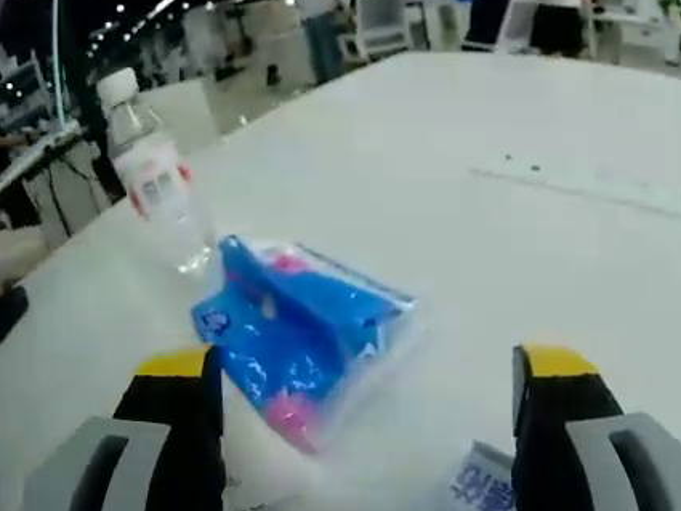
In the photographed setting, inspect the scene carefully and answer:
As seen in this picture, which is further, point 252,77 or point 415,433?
point 252,77

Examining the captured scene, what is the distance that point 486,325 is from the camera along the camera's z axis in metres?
0.178

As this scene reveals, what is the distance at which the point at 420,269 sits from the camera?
0.733ft

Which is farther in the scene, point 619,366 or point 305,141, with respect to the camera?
point 305,141

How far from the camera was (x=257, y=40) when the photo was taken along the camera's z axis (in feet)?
13.098

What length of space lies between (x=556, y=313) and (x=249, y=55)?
5.138 m

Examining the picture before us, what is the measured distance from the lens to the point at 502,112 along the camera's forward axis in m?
0.391

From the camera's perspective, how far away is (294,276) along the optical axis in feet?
0.650

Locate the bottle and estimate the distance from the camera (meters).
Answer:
[154,185], 0.225 meters

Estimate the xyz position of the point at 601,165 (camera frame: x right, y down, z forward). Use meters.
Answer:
(0.256, -0.078, 0.252)

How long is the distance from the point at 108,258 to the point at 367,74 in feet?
2.157

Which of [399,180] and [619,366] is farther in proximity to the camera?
[399,180]

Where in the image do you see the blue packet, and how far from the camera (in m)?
(302, 333), 0.182 m

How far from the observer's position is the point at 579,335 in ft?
0.498

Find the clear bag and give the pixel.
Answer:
(486, 481)

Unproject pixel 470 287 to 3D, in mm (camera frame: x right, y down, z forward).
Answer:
(80, 22, 202)

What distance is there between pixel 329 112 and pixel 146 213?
1.264 feet

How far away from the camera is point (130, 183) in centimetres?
21.7

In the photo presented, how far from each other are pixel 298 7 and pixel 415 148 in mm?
3468

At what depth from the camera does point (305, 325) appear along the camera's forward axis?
180mm
